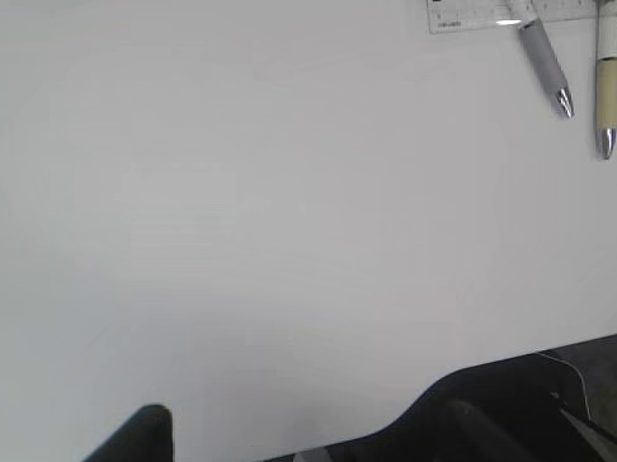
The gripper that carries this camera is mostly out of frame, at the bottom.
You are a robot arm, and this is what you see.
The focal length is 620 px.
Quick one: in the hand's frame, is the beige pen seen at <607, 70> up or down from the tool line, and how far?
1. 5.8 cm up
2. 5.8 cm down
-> 1. 5.8 cm up
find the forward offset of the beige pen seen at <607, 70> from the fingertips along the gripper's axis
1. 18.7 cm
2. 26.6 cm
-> 2. 26.6 cm
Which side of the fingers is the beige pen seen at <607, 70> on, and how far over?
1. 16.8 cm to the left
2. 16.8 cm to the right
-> 2. 16.8 cm to the right
